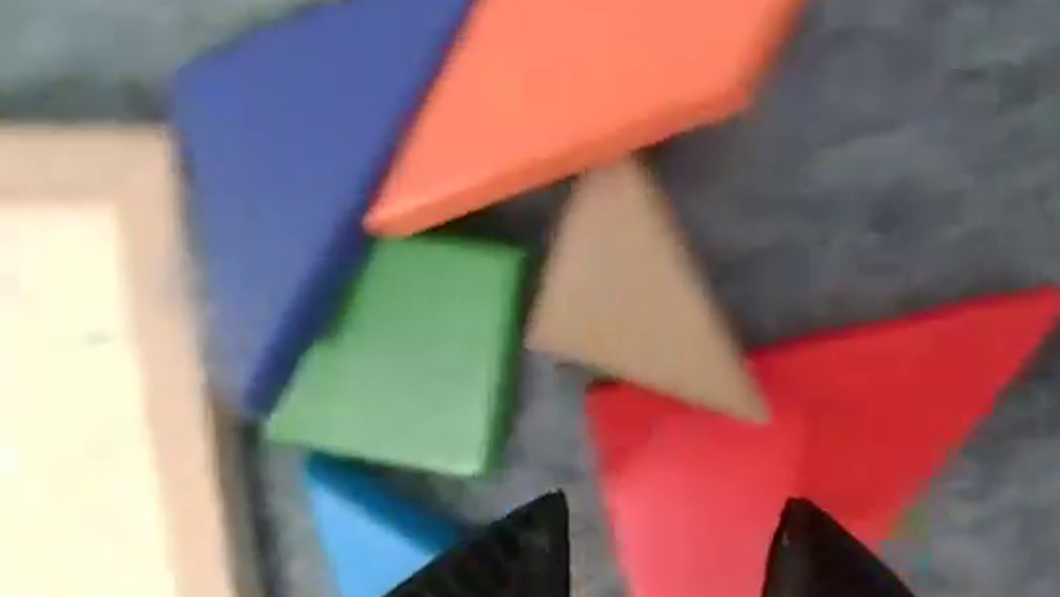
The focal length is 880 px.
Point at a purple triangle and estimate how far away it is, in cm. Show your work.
Location: (303, 167)
Edge pixels: (174, 87), (375, 185)
Size in pixels = √((375 - 174)² + (185 - 87)²) = 224 px
Actual size ≈ 3.1 cm
Depth = focal length × actual size / size in pixels = 880 × 3.1 / 224 = 12.2 cm
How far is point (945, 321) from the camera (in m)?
0.121
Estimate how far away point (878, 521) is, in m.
0.130
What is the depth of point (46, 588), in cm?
15.1
